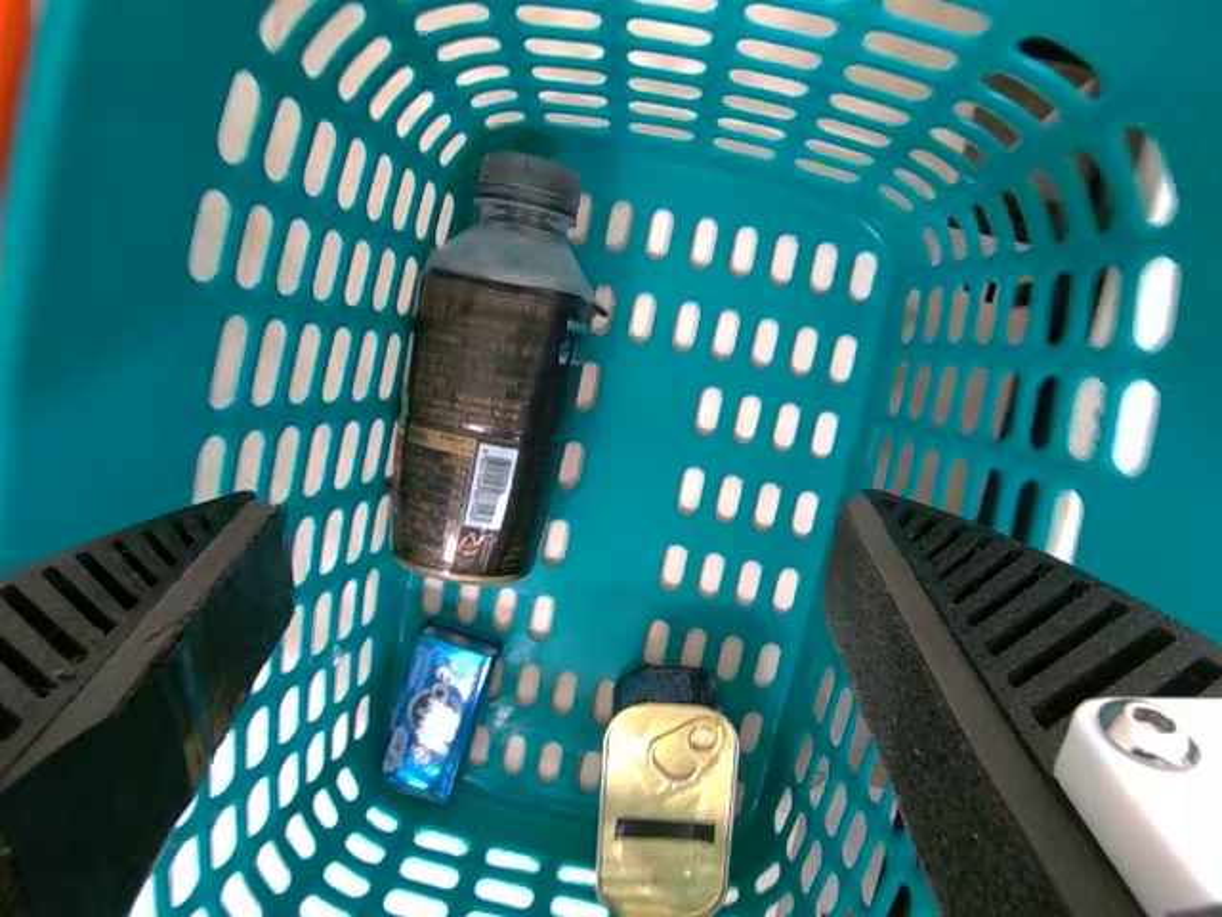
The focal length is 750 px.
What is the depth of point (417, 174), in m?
0.28
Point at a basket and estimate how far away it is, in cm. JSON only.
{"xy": [764, 383], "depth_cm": 33.7}
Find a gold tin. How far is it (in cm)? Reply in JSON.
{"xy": [669, 791], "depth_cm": 31.2}
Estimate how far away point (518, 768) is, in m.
0.37
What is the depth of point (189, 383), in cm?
18.9
